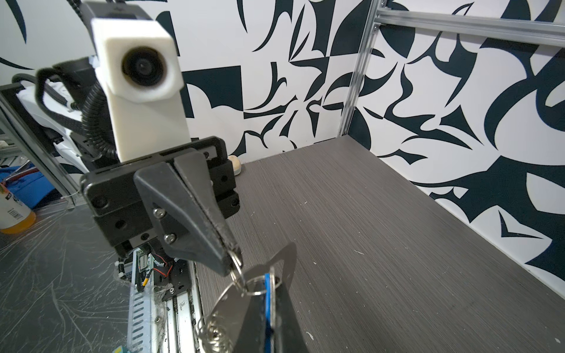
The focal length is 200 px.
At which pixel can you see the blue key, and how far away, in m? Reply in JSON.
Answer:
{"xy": [268, 300], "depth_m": 0.079}

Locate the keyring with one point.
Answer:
(215, 335)

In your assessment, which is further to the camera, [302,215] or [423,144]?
[423,144]

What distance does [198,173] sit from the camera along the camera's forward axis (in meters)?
0.130

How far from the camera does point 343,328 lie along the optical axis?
376mm

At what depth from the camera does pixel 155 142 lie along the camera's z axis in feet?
0.468

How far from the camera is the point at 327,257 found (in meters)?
0.476

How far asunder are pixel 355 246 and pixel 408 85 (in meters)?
0.521

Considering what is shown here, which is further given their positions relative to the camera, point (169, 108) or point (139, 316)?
point (139, 316)

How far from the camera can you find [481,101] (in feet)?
1.619

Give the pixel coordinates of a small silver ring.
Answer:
(237, 260)

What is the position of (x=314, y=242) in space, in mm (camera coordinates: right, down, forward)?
(115, 154, 504)

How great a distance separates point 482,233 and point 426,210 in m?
0.142

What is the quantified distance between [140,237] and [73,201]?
647 mm

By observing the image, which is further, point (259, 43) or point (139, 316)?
point (259, 43)

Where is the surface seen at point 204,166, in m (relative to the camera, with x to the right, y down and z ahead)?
(-0.045, -0.008, 0.137)

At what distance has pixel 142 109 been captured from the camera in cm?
12.4

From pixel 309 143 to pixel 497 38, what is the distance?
591mm

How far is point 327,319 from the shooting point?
386 mm

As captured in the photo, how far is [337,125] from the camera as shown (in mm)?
918
